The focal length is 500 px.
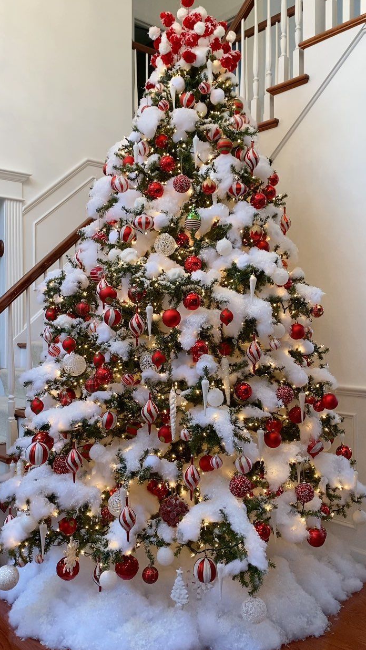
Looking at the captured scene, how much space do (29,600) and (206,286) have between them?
1.52 m

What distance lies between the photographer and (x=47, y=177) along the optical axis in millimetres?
3976

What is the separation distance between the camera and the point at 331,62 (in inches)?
110

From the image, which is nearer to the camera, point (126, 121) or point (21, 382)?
point (21, 382)

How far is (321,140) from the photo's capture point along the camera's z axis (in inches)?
112

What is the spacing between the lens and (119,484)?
2.12 metres

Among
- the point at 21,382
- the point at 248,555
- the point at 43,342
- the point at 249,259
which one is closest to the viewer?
the point at 248,555

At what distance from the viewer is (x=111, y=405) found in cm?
217

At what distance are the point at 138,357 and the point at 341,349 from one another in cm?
120

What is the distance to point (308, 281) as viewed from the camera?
2.91 metres

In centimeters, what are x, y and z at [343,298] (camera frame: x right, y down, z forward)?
(88, -15, 274)

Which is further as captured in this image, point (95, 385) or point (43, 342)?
point (43, 342)

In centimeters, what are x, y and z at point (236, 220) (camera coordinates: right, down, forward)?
(24, -46, 221)

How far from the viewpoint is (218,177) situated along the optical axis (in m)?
2.24

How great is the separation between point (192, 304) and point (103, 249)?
0.62 meters

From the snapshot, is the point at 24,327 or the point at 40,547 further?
the point at 24,327

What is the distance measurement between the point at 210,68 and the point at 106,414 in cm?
167

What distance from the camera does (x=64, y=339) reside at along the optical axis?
2417 mm

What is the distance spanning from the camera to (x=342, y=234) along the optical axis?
2750 millimetres

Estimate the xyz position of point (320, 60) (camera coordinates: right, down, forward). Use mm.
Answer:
(786, -1514, 2860)

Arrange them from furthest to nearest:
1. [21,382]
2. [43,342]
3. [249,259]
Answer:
1. [43,342]
2. [21,382]
3. [249,259]

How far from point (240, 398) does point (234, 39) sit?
183 centimetres

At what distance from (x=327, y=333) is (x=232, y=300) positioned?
972 mm
